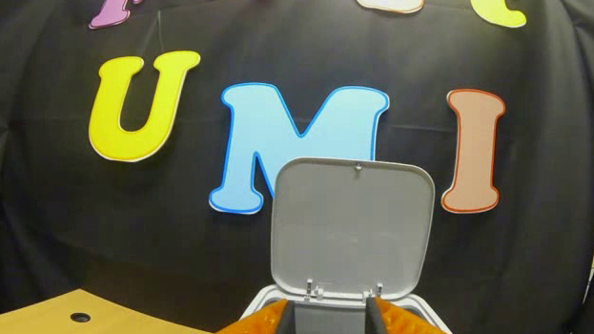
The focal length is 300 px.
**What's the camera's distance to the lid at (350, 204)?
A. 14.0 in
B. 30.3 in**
A. 14.0 in

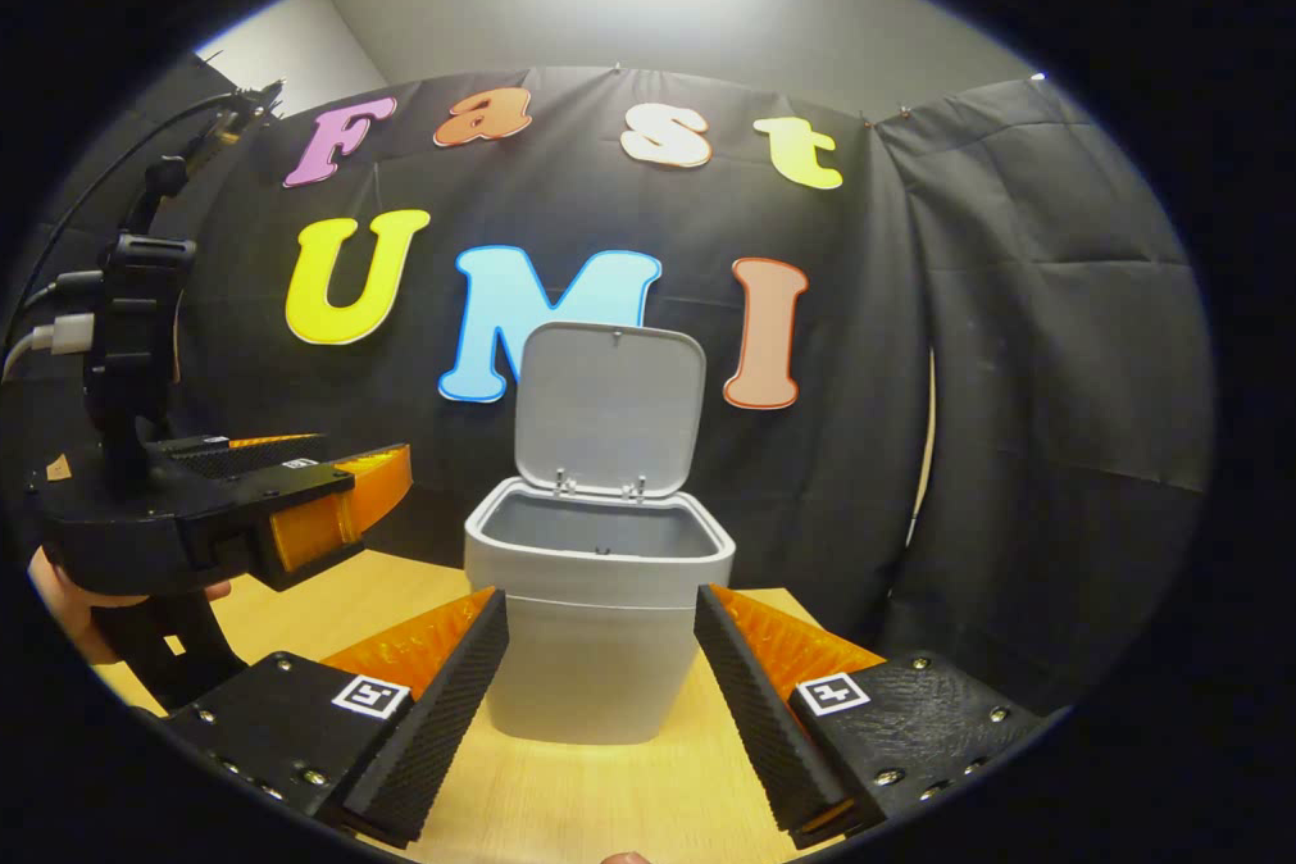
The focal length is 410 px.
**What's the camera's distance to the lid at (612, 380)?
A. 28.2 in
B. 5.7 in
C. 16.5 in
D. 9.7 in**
C. 16.5 in

